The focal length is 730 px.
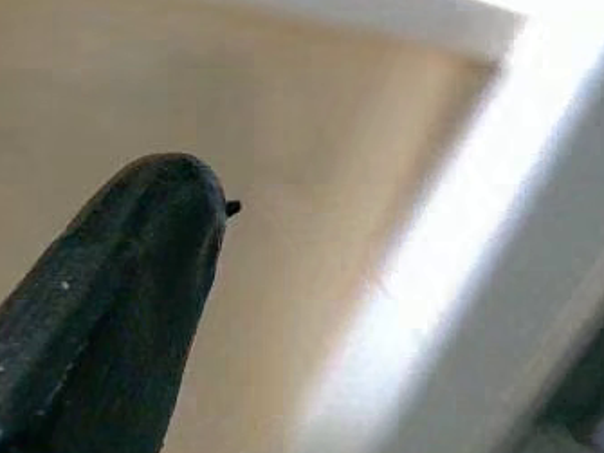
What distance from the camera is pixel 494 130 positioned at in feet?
1.53

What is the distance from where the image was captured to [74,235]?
7.8 cm

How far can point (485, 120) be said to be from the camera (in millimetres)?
471

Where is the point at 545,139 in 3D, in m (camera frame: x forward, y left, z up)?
(0.439, -0.152, 0.054)

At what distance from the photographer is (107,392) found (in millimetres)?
71

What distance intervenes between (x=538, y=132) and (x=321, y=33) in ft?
0.52

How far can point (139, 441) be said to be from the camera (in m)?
0.08

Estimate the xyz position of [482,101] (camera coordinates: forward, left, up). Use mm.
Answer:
(470, -119, 83)

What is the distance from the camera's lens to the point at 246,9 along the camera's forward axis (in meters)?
0.34

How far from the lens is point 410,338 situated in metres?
0.53

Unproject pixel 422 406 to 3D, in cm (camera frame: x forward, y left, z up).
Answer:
(57.6, -9.5, -13.9)

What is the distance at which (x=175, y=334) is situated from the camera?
89 millimetres

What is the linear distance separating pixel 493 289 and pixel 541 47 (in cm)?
17.5

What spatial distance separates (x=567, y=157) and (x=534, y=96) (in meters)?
0.05

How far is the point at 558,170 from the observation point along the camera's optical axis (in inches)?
18.09
